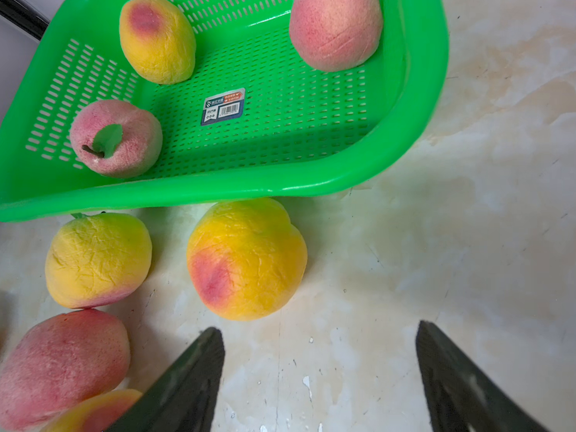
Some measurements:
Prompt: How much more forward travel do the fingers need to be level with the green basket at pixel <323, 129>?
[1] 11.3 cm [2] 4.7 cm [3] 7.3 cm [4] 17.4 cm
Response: 4

